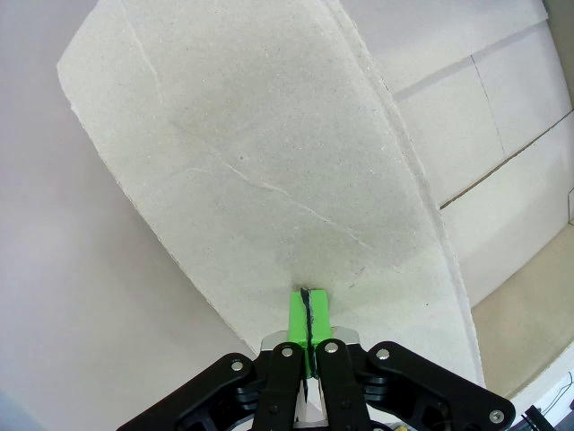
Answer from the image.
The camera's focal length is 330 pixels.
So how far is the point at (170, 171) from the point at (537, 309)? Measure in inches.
12.4 in
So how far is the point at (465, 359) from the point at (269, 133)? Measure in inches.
6.3 in
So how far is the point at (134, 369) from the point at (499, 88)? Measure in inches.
15.4 in
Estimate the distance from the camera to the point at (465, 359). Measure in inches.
6.1 in
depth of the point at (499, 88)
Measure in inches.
8.2 in
